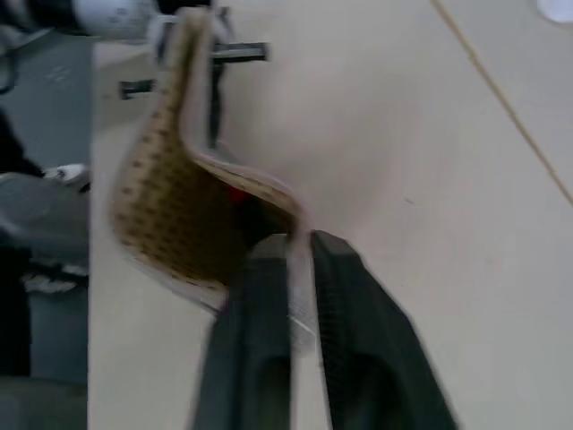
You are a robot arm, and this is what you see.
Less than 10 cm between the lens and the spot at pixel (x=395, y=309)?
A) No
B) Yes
B
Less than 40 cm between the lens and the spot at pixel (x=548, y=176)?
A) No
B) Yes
B
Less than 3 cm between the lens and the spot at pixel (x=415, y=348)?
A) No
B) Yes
A
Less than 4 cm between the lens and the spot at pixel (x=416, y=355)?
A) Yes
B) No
B
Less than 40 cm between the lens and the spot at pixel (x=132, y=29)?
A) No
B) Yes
B
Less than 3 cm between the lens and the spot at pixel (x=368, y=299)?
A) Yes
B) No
B
